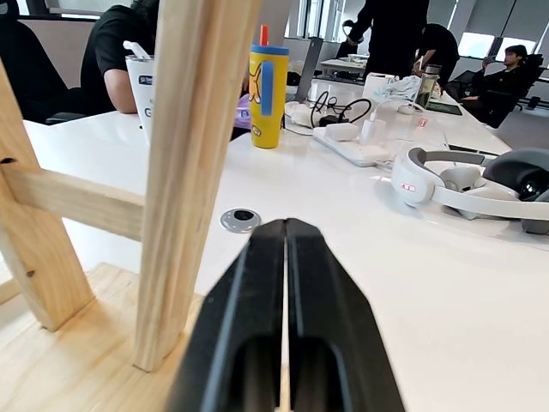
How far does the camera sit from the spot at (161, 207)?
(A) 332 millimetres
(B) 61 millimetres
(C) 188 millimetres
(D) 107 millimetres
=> D
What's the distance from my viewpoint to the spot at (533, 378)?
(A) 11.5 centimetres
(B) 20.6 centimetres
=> B
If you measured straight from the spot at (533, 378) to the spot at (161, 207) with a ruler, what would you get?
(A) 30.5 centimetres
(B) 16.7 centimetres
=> A
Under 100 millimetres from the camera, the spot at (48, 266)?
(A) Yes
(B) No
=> B
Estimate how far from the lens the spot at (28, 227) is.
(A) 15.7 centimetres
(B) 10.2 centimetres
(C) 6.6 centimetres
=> A
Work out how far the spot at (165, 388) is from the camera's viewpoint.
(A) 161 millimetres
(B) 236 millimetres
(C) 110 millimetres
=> A
